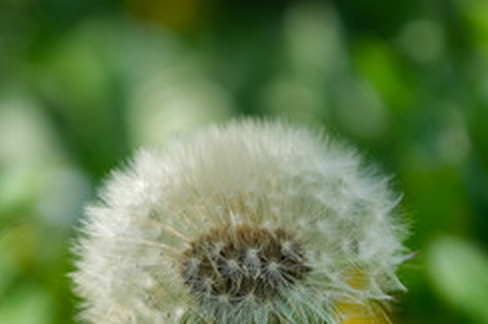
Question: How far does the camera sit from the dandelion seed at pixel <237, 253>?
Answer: Approximately 24.5 cm.

